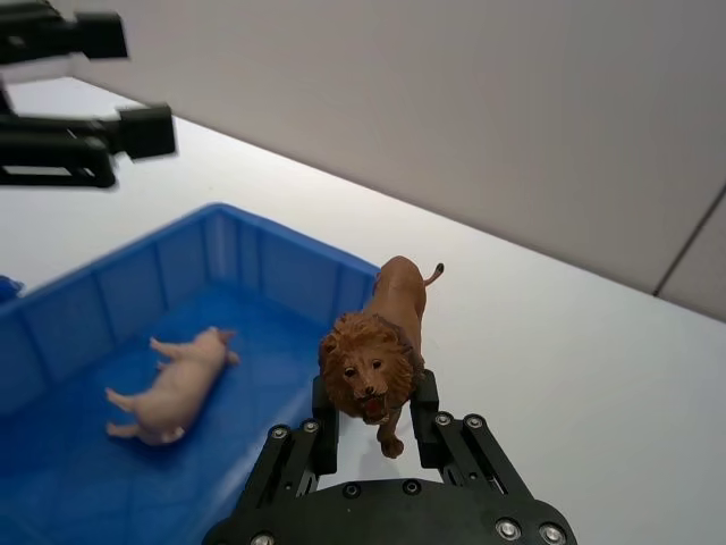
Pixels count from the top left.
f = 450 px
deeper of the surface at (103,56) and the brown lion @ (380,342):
the surface at (103,56)
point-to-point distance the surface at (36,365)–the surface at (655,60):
53.4 centimetres
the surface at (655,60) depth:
39.3 centimetres
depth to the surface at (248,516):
10.4 centimetres
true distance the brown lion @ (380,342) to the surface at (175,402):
16.7 centimetres
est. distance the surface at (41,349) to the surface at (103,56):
17.5 centimetres
